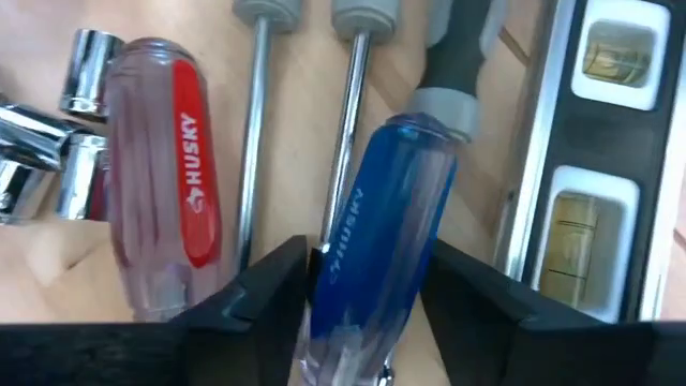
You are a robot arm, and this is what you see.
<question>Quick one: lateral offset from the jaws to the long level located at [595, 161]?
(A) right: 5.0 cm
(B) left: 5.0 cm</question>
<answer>A</answer>
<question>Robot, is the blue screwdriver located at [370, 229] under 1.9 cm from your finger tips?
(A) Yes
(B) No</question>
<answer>B</answer>
